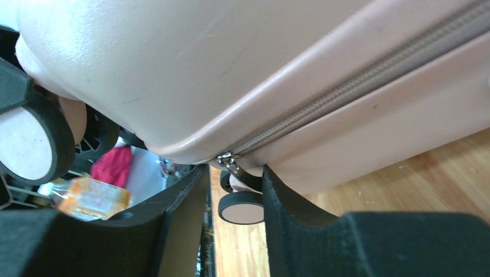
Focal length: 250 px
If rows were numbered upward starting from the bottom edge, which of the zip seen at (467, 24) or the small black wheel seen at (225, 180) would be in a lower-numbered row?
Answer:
the small black wheel
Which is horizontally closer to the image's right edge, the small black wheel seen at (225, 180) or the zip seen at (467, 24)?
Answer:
the zip
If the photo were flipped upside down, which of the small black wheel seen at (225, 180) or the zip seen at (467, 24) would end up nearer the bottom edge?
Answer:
the zip
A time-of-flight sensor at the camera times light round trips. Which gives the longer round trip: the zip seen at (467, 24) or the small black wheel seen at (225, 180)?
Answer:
the small black wheel
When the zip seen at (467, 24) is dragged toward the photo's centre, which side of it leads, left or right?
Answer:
left
